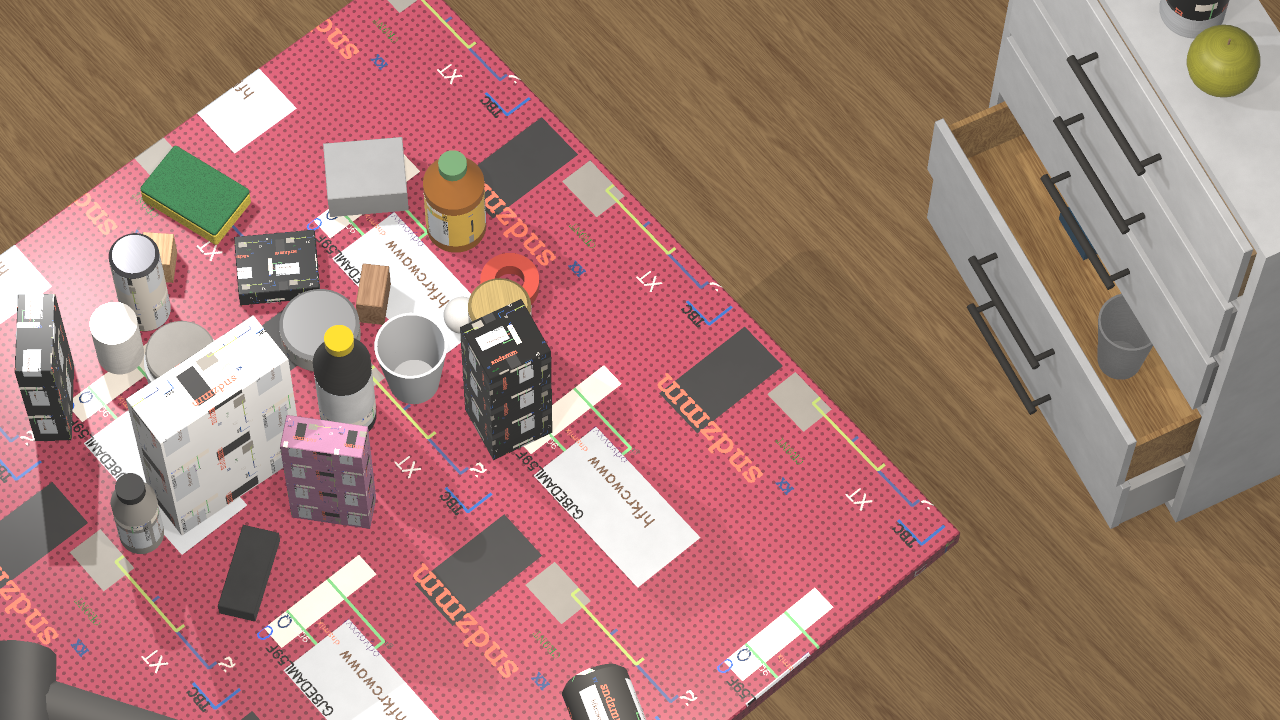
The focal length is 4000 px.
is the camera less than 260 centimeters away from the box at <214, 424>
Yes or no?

No.

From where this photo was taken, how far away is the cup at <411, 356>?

425 centimeters.

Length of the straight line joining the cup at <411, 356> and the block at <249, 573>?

30 centimeters.

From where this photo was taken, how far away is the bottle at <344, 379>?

409 centimeters.

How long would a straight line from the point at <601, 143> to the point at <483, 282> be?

123 centimeters.

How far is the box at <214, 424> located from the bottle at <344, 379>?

16 centimeters.

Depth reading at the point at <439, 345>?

420 centimeters.

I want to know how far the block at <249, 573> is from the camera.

413 centimeters.

